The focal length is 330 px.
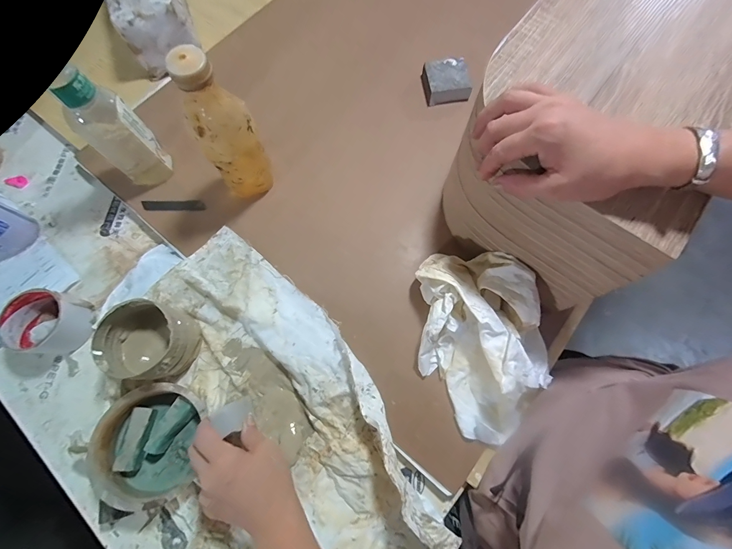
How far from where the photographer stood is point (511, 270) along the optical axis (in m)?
0.384

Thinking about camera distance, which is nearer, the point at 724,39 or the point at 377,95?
the point at 724,39

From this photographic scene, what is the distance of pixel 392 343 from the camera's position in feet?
1.418

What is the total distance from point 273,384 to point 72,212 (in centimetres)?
43.1

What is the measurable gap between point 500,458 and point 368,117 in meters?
0.524

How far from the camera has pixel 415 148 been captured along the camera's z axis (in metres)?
0.526

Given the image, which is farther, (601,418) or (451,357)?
(451,357)

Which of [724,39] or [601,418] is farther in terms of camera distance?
[724,39]

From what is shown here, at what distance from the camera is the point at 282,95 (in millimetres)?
547

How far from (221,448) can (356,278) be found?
25.6 cm

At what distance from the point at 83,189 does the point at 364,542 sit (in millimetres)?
655

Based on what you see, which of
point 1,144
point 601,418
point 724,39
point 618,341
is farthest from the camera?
point 618,341

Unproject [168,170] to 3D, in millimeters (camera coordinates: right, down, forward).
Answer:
(-300, -158, 502)

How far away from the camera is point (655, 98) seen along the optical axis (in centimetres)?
31.6

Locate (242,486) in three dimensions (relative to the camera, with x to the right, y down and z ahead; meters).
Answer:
(-0.118, 0.203, 0.317)

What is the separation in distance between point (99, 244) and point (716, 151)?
70.9 cm

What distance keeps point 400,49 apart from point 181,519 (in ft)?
2.499

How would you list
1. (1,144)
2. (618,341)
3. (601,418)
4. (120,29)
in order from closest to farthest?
(601,418)
(120,29)
(1,144)
(618,341)

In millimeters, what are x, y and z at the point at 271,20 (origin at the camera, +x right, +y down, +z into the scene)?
(-155, -416, 543)

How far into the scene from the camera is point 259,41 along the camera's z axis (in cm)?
53.7

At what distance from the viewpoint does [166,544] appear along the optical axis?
385 millimetres

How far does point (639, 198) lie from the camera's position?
27.9cm

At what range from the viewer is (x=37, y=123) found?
575 millimetres
